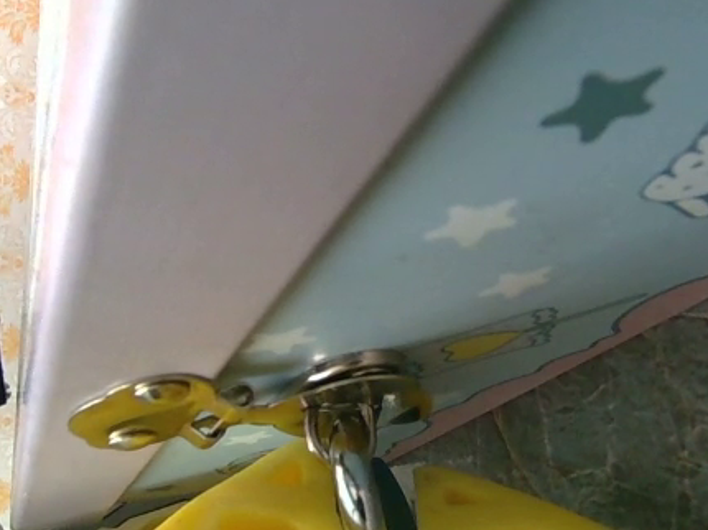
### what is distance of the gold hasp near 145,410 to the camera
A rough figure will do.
About 7 centimetres.

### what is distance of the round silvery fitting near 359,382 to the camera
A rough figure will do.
About 7 centimetres.

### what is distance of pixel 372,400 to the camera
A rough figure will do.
About 8 centimetres.

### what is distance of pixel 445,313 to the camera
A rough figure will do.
About 7 centimetres.

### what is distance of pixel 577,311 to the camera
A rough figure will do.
About 7 centimetres.

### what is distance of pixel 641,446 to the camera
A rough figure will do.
About 9 centimetres.

